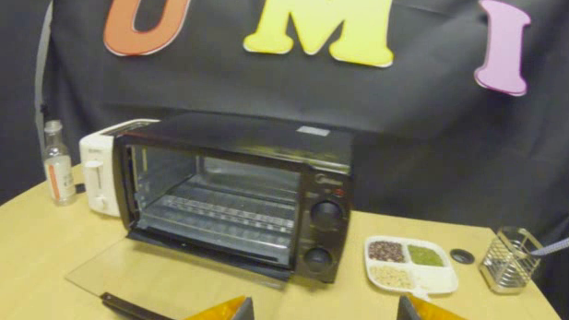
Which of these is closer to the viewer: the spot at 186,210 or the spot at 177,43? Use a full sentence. Depth-wise, of the spot at 186,210 and the spot at 177,43, the nearer is the spot at 186,210.
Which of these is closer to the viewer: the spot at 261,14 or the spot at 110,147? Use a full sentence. Depth-wise, of the spot at 261,14 and the spot at 110,147, the nearer is the spot at 110,147.
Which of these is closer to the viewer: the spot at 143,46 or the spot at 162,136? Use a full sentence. Depth-wise, of the spot at 143,46 and the spot at 162,136, the nearer is the spot at 162,136.
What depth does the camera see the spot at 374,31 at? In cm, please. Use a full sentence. From where the picture was taken, the spot at 374,31 is about 61.8 cm away.
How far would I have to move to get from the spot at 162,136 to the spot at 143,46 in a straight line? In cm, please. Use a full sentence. Going straight from the spot at 162,136 to the spot at 143,46 covers 48.0 cm.
